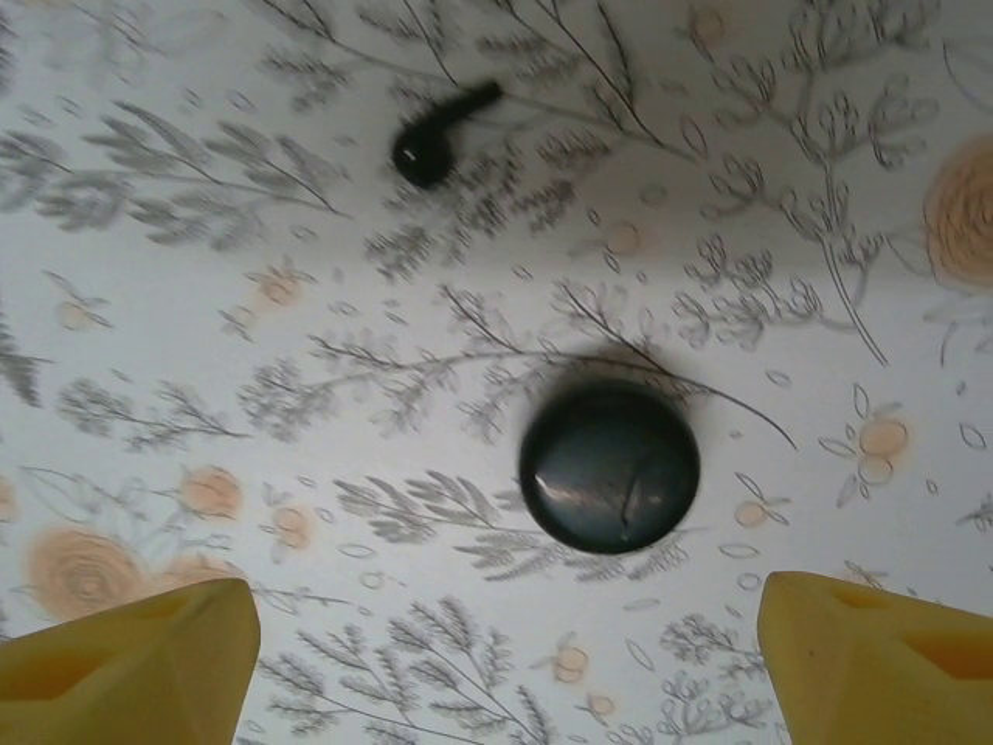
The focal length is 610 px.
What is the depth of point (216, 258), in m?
0.170
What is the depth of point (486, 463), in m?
0.180
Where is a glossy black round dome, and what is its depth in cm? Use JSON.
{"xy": [607, 467], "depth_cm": 15.9}
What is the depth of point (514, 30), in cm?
15.1
